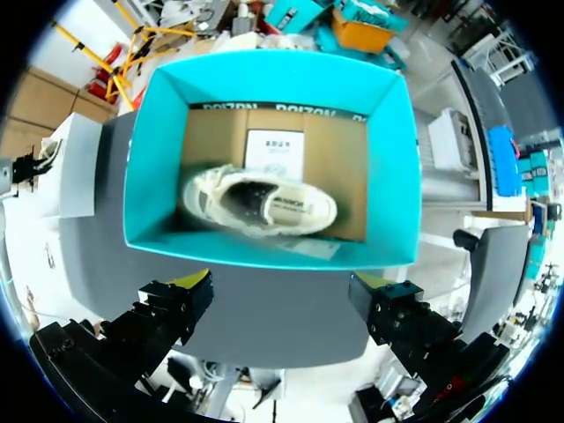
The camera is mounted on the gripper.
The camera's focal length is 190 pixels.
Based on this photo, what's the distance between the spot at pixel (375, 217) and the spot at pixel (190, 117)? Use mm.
423 millimetres
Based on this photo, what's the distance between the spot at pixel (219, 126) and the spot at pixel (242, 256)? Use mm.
271 millimetres
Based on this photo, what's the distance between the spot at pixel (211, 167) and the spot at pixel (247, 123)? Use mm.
113 millimetres
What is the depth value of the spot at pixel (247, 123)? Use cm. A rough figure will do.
34 centimetres
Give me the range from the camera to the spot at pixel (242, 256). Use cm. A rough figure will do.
21 centimetres
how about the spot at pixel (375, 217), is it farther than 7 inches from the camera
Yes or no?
Yes
